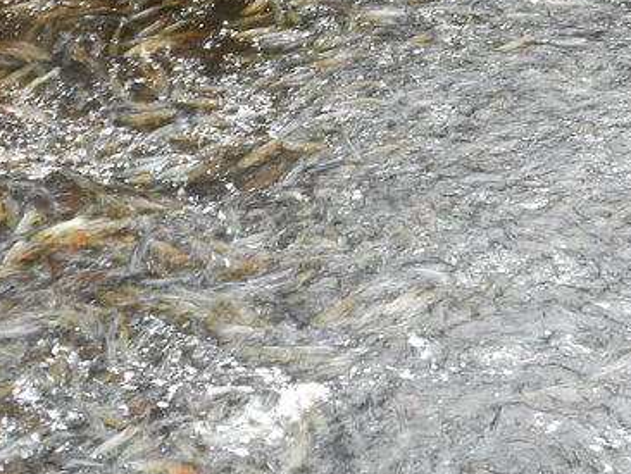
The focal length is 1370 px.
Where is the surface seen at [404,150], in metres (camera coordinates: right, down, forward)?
(0.84, -0.82, 13.00)

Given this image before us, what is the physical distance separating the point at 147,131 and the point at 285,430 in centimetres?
485

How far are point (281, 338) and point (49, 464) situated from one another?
203 cm

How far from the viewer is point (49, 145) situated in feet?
44.1

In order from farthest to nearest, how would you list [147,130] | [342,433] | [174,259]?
[147,130], [174,259], [342,433]

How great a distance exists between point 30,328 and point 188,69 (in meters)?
4.77

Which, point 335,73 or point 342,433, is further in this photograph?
point 335,73

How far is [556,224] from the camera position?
11.7 meters

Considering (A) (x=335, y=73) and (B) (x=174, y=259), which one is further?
(A) (x=335, y=73)

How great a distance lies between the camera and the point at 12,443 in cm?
968

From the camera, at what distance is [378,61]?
1466 cm

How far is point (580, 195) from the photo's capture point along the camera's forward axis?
477 inches

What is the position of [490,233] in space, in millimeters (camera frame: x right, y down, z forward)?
(1491, -30, 11681)

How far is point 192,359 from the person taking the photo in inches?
411

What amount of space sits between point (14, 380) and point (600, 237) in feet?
16.1

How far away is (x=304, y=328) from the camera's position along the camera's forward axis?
35.0 ft

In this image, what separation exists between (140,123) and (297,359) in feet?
14.3

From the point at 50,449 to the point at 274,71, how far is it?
20.0ft

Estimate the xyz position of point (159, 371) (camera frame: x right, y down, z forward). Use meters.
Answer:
(-1.16, 1.00, 10.33)

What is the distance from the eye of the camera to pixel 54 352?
1059 cm

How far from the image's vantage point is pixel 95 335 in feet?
35.2

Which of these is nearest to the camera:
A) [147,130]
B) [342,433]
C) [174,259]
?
[342,433]

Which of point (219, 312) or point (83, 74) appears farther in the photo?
point (83, 74)
